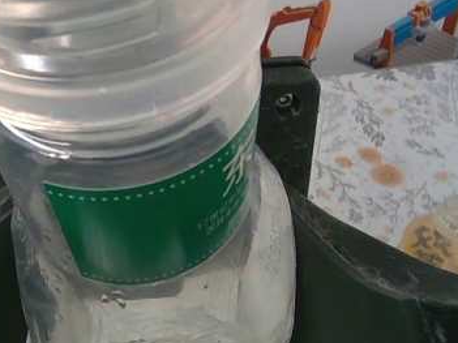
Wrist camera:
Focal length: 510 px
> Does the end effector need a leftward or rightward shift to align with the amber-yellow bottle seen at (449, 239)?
Right.
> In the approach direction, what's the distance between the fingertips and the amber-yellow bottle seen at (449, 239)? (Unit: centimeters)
8.6 centimeters.
